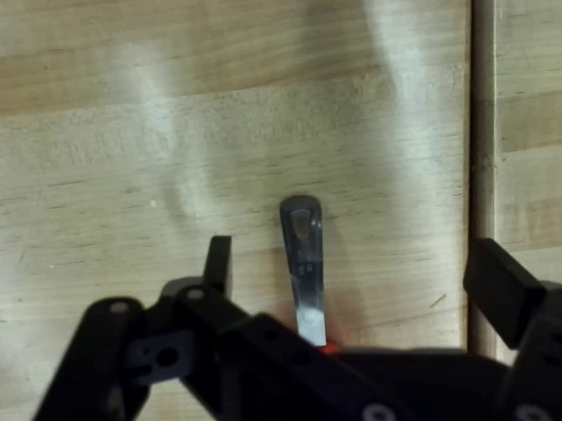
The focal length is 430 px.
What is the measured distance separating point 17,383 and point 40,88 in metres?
0.161

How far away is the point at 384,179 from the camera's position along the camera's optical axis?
0.210 m

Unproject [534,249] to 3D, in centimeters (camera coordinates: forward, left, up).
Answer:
(22.2, -12.9, -2.0)

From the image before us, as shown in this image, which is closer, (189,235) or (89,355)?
(89,355)

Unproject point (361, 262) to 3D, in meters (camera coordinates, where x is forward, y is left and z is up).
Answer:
(0.221, -0.041, -0.027)

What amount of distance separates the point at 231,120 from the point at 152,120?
3.7cm

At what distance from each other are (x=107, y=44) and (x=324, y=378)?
17.6cm

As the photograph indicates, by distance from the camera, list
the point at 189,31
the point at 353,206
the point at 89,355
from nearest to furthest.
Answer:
1. the point at 89,355
2. the point at 189,31
3. the point at 353,206

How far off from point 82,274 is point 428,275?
178 mm

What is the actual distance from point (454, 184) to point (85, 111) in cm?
17.9

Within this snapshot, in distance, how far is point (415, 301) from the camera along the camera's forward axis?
22.7cm

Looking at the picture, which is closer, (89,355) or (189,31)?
(89,355)

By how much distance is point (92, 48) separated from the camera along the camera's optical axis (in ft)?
0.628

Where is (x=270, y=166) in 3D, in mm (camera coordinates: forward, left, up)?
(207, 5, 21)

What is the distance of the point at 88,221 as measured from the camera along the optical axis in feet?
0.695

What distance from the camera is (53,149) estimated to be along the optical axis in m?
0.202

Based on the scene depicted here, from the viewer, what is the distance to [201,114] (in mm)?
200

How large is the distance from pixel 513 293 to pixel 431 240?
87mm

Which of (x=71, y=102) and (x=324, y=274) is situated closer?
(x=71, y=102)

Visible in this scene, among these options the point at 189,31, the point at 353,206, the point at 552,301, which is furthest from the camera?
the point at 353,206

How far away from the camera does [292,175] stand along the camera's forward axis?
20.8 centimetres

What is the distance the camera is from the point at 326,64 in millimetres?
196

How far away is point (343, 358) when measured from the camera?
9.5 cm
